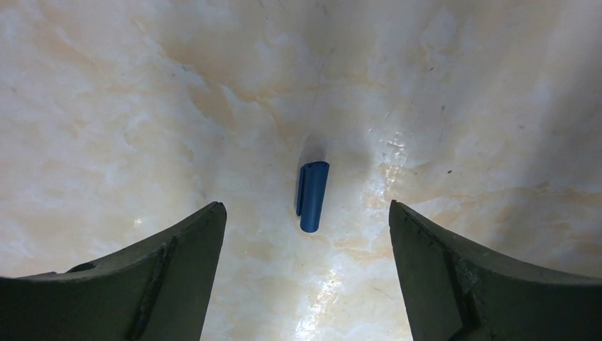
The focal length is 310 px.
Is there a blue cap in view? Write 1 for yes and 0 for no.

1

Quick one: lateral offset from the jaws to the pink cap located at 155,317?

not in this picture

